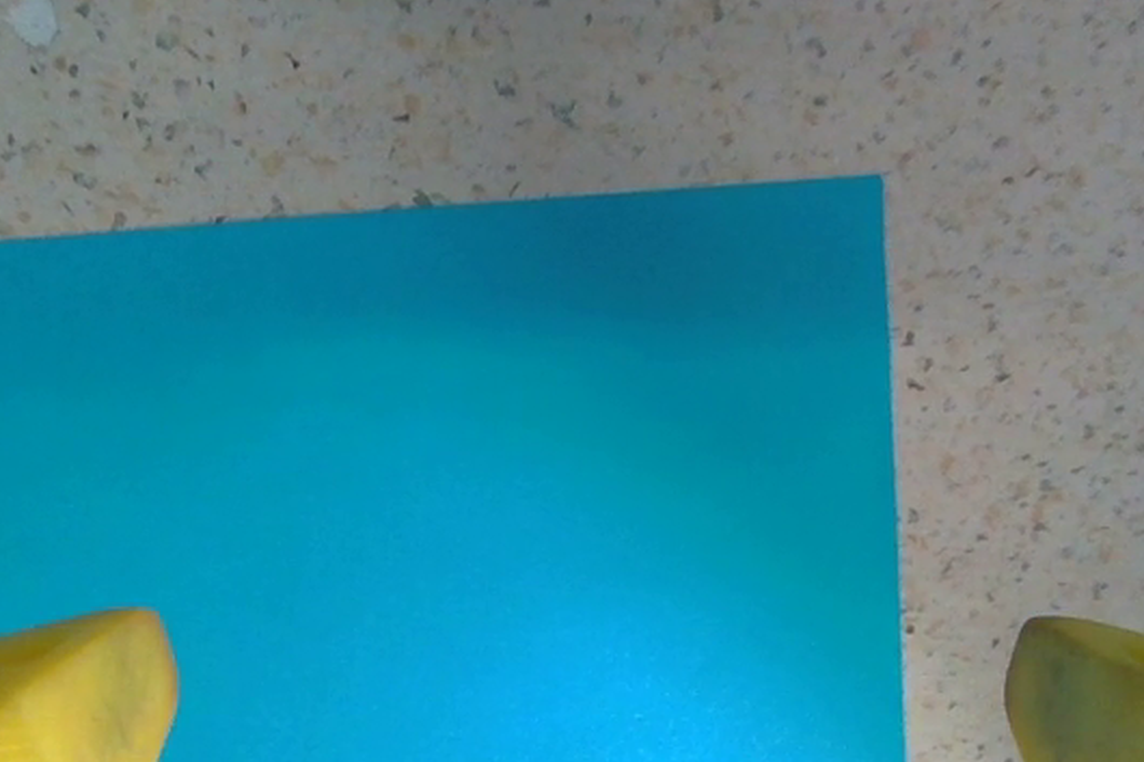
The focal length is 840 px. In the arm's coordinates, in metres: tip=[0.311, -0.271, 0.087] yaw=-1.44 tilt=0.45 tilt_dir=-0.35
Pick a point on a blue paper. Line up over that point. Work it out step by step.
Blue paper: pixel (495, 501)
Where the gripper would land: (504, 494)
Gap right in the picture ≈ -0.001 m
Gap up in the picture ≈ -0.001 m
Picture right, in the arm's axes = (cos(yaw), sin(yaw)) = (cos(-1.44), sin(-1.44)) = (0.130, -0.991)
Picture up, in the arm's axes = (-sin(yaw), cos(yaw)) = (0.991, 0.130)
Move = gap right × picture right + gap up × picture up = -0.001 × (0.130, -0.991) + (-0.001) × (0.991, 0.130) = (-0.001, 0.001) m
Target = tip + move = (0.311, -0.271) + (-0.001, 0.001) = (0.310, -0.270) m
Length of the move = √((-0.001)² + 0.001²) = 0.001 m
Lined up to begin with (within 0.02 m)? 0.001 < 0.02, so yes
